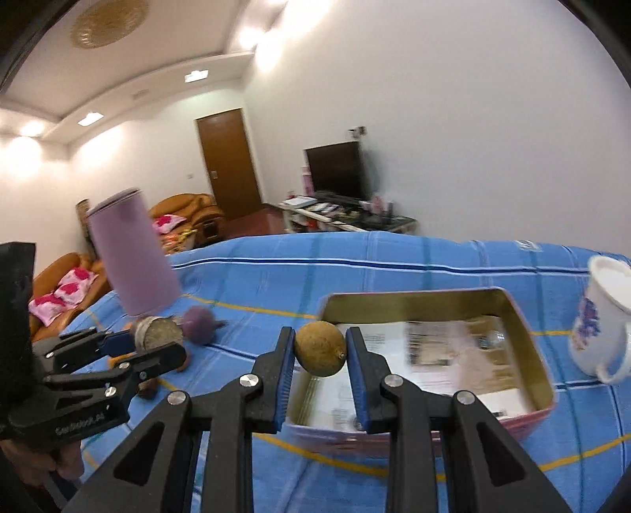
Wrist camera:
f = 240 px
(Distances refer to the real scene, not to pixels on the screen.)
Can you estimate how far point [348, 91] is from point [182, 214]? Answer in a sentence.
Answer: The distance is about 299.7 cm.
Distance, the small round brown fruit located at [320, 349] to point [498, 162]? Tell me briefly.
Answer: Close to 124.7 cm.
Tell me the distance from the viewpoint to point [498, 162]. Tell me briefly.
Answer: Depth: 82.6 cm.
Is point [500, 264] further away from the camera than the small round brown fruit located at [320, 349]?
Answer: yep
